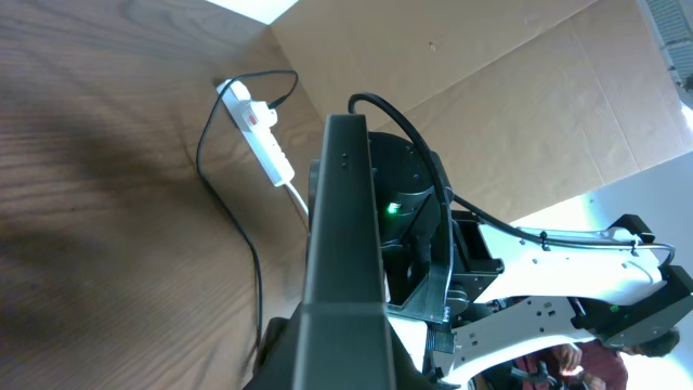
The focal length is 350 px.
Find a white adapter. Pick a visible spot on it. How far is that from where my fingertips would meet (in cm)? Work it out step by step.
Where the fingertips would meet: at (345, 320), depth ≈ 9.5 cm
White adapter: at (253, 117), depth ≈ 59.2 cm
Ahead = object depth - fingertip depth = 59.2 - 9.5 = 49.7 cm
Right of the fingertips ≈ -16.0 cm
Down from the fingertips ≈ -16.5 cm
Distance = √(ahead² + right² + down²) = √(49.7² + (-16.0)² + (-16.5)²) = 54.8 cm
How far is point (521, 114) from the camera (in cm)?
88.4
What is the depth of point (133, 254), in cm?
35.0
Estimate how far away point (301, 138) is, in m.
0.85
